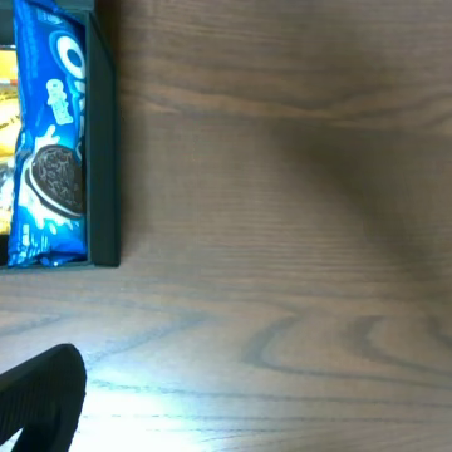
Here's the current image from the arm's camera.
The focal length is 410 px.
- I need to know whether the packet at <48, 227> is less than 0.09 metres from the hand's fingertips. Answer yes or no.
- no
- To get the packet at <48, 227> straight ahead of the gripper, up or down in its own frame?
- down
